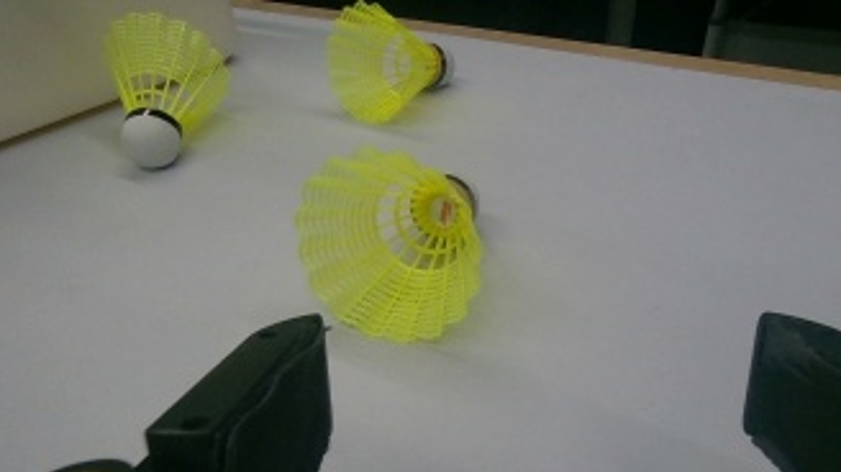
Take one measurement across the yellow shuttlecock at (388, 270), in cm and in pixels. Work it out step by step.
True size: about 6.2 cm
Edge pixels: (388, 155), (388, 337)
Apparent size = 337 - 155 = 182 px
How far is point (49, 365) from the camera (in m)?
0.186
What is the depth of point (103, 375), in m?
0.182
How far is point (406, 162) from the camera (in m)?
0.185
